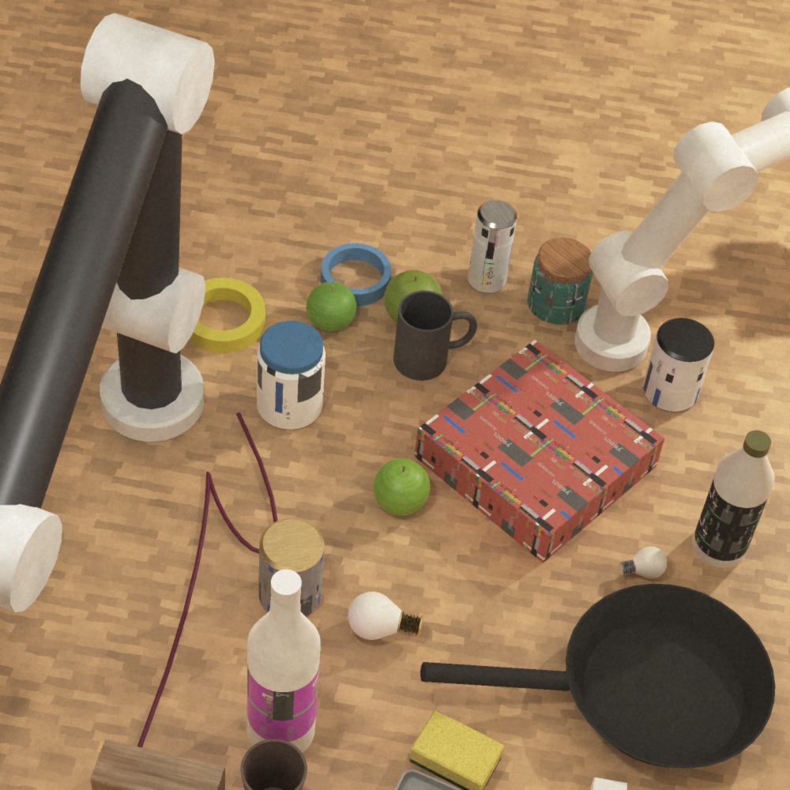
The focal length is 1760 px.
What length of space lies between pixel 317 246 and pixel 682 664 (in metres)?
0.789

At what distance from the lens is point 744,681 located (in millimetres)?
2041

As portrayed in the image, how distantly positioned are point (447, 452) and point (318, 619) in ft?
0.869

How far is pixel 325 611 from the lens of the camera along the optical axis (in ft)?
6.802

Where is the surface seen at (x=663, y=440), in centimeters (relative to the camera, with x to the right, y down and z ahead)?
(33.5, 5.7, 219.7)

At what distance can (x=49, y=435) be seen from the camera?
170.7cm

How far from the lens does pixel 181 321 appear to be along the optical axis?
207.9 centimetres

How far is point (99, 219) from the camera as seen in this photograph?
177.2cm

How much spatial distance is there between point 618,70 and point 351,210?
0.527 metres

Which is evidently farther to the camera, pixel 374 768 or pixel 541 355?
pixel 541 355

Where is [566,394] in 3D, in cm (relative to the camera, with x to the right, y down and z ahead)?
(21.8, -0.1, 223.1)

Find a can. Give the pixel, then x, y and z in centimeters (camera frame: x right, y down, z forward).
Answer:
[295,554], at (-11.3, 18.1, 198.9)

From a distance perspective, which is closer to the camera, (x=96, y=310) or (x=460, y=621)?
(x=96, y=310)

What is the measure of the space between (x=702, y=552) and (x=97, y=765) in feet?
2.540

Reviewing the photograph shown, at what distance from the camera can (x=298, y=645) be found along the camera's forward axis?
1.793 metres

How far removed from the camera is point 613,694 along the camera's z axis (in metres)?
2.024

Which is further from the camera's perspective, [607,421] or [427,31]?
[427,31]

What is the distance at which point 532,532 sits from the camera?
83.30 inches
